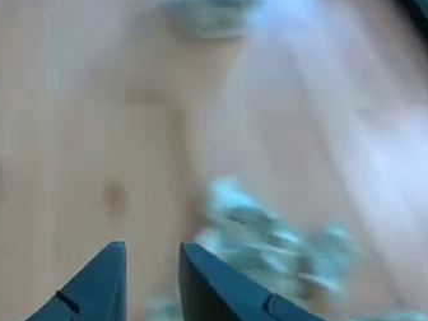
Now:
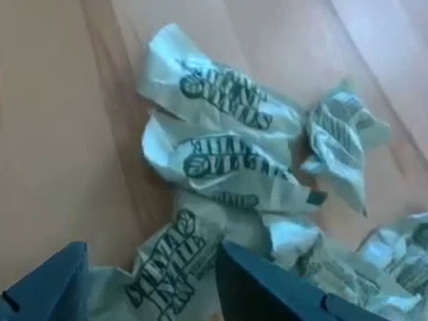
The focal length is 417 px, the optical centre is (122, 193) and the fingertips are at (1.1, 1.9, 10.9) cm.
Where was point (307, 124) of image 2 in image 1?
[308, 247]
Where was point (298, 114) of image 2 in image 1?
[303, 240]
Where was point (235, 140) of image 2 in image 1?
[255, 250]
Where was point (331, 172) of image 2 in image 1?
[317, 279]
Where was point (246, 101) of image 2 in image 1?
[267, 227]
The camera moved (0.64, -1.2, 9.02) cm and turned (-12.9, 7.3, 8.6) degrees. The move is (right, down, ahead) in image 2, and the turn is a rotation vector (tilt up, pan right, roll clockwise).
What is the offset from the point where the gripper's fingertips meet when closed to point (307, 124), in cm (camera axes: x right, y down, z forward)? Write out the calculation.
Same point in image 1: (308, 247)
Lens distortion: small
Without the rotation = (308, 247) rotated by (12.9, -7.3, -8.6) degrees = (247, 129)
Disparity in x = 247 - 307 = -60 px
Pixels from centre = 247 - 122 = 125 px
Depth = (focal length * move right - pixels from centre * move ahead) / disparity = (417 * 0.64 - 125 * 9.02) / (-60) = (266.88 - 1127.5) / (-60) = -860.62 / (-60) = 14.3 cm
Right of the camera = (x - centre x) * depth / focal length = (307 - 122) * 14.3 / 417 = 6.3 cm
Down from the camera = (y - centre y) * depth / focal length = (124 - 193) * 14.3 / 417 = -2.4 cm
Offset = (right, down, depth) - fingertips = (6.3, -2.4, 14.3) - (1.1, 1.9, 10.9) = (5.2, -4.3, 3.4) cm
Between the fingers? no
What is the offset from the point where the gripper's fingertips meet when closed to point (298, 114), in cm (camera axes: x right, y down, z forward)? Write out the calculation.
Same point in image 1: (303, 240)
Lens distortion: small
Without the rotation = (303, 240) rotated by (12.9, -7.3, -8.6) degrees = (242, 123)
Disparity in x = 242 - 298 = -56 px
Pixels from centre = 242 - 122 = 120 px
Depth = (focal length * move right - pixels from centre * move ahead) / disparity = (417 * 0.64 - 120 * 9.02) / (-56) = (266.88 - 1082.4) / (-56) = -815.52 / (-56) = 14.6 cm
Right of the camera = (x - centre x) * depth / focal length = (298 - 122) * 14.6 / 417 = 6.2 cm
Down from the camera = (y - centre y) * depth / focal length = (114 - 193) * 14.6 / 417 = -2.8 cm
Offset = (right, down, depth) - fingertips = (6.2, -2.8, 14.6) - (1.1, 1.9, 10.9) = (5.1, -4.7, 3.7) cm
Between the fingers? no
